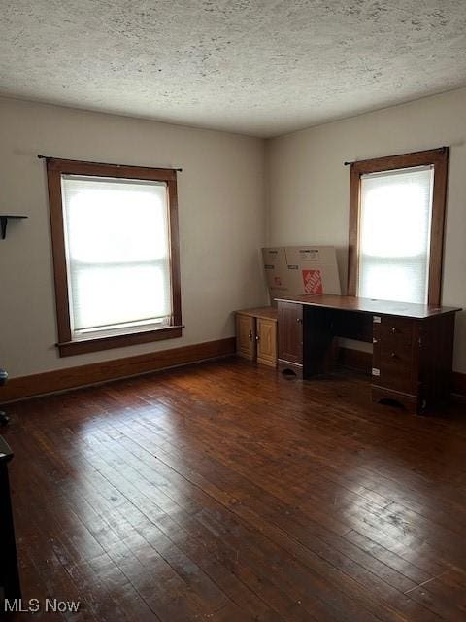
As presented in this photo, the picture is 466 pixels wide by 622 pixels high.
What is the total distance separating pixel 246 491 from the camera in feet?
8.66

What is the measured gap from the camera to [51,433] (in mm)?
3514

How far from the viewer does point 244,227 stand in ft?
18.9

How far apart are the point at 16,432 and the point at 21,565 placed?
165 centimetres

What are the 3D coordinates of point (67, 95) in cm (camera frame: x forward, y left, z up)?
(395, 142, 185)

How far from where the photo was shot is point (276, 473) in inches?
111

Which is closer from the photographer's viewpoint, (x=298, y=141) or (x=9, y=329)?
(x=9, y=329)

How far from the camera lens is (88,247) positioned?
4.51 m

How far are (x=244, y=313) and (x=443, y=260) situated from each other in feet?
7.61

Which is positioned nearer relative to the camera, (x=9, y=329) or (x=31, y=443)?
(x=31, y=443)

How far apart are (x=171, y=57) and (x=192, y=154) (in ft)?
6.68

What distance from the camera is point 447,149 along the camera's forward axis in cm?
402

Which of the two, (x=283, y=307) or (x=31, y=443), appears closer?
(x=31, y=443)

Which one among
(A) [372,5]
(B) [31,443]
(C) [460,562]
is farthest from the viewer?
(B) [31,443]

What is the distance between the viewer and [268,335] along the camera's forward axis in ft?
17.2

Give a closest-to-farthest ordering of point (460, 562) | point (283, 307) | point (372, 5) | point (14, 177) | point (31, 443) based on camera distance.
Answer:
point (460, 562)
point (372, 5)
point (31, 443)
point (14, 177)
point (283, 307)

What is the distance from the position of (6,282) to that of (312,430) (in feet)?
9.54

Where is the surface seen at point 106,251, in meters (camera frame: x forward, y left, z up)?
(4.62, 1.27, 0.60)

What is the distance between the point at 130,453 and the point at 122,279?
2.12 meters

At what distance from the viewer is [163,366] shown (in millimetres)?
5160

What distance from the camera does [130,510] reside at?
2.47 metres

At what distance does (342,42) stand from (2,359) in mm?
3678

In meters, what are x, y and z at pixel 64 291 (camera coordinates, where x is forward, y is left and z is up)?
(4.38, 1.60, 0.19)
